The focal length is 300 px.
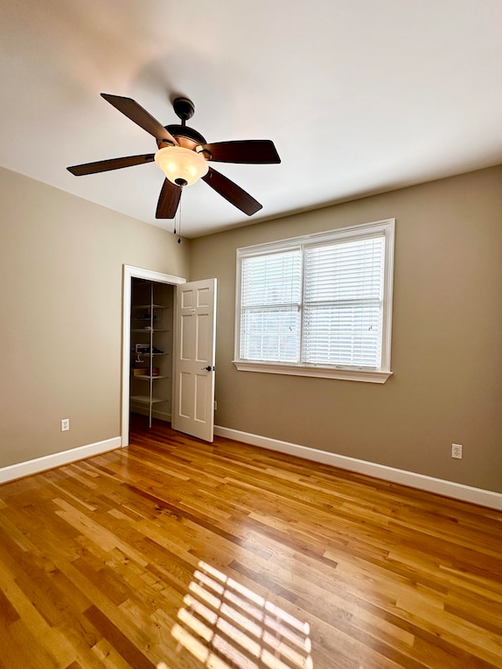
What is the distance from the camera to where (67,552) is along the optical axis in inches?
69.5

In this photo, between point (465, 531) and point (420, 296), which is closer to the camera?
point (465, 531)

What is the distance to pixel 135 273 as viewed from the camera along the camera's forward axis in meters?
3.72

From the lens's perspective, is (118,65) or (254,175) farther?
(254,175)

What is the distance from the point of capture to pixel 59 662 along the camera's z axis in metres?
1.14

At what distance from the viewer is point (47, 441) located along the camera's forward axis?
294 cm

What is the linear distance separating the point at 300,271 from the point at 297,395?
1.41 m

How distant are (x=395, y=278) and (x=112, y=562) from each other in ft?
10.0

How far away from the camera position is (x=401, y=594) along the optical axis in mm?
1501

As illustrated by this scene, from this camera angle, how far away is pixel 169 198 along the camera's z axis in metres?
2.21

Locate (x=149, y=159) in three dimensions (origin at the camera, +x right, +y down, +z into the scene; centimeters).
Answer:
(-60, -102, 182)

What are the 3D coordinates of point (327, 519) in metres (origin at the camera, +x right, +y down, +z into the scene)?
(0.57, 1.38, 2.17)

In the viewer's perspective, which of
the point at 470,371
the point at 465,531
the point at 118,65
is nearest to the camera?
the point at 118,65

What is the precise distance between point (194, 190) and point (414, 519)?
3354mm

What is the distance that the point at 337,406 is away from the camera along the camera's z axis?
10.2 feet

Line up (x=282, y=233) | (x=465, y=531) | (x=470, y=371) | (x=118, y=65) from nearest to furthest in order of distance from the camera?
(x=118, y=65)
(x=465, y=531)
(x=470, y=371)
(x=282, y=233)

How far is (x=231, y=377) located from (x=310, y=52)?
10.4ft

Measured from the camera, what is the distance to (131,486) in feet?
8.48

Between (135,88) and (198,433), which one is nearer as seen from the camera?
(135,88)

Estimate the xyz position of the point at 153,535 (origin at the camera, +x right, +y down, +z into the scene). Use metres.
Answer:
(-0.64, 1.33, 1.93)

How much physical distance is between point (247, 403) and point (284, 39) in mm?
3234

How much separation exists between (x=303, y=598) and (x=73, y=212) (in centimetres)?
374

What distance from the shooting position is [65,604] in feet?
4.61
